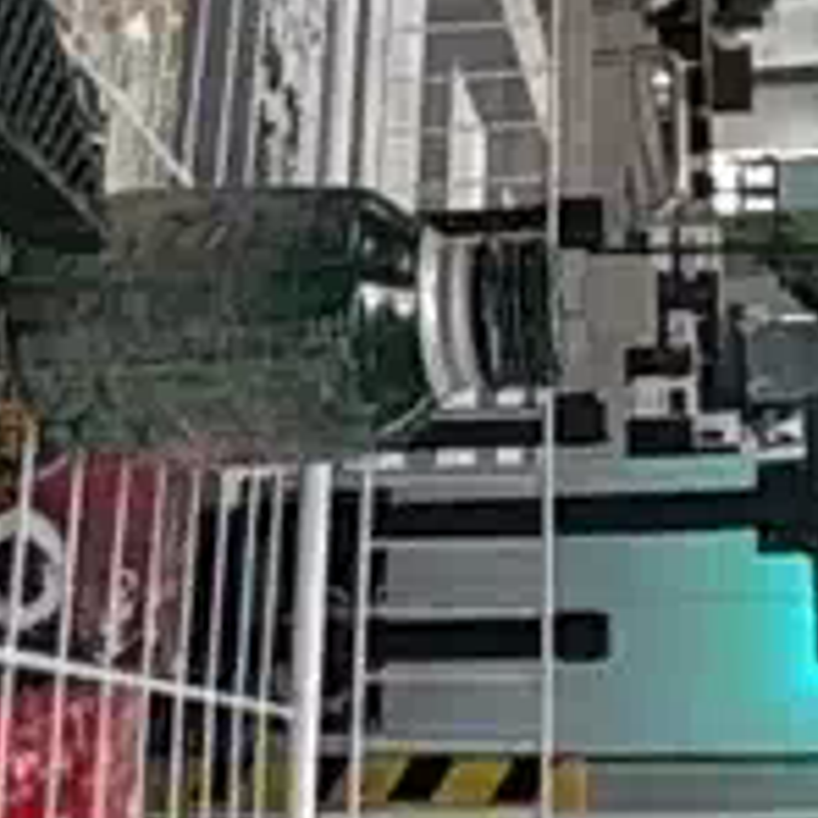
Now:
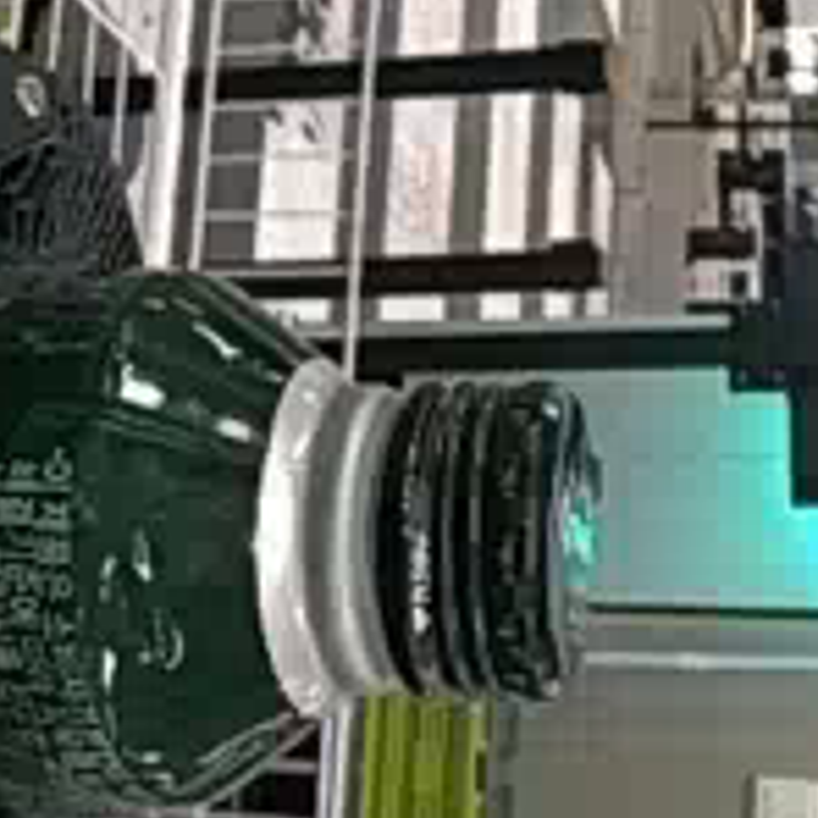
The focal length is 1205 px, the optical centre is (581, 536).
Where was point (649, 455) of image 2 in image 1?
[656, 606]
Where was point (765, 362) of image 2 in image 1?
[797, 523]
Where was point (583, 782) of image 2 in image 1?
out of view
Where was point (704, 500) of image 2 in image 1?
[704, 645]
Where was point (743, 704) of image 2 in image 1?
out of view
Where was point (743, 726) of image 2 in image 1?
out of view
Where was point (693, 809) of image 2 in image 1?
out of view
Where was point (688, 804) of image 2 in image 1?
out of view
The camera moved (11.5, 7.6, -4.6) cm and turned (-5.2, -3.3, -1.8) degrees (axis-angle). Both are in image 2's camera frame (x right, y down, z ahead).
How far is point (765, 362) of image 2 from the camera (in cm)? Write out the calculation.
In image 1: (797, 523)
Lens distortion: small
With the camera's turn undone = (797, 523) rotated by (5.2, 3.3, 1.8) degrees = (873, 420)
Parallax in x = 873 − 765 = 108 px
Pixels from centre = 873 − 581 = 292 px
Depth = (focal length × move right − pixels from centre × move ahead) ÷ parallax = (1205 × 11.5 − 292 × (-4.6)) ÷ 108 = (13857.5 − (-1343.2)) ÷ 108 = 15200.7 ÷ 108 = 140.7 cm
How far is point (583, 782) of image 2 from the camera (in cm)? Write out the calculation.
In image 1: out of view, so can't triangulate
Estimated depth ≈ 213.3 cm
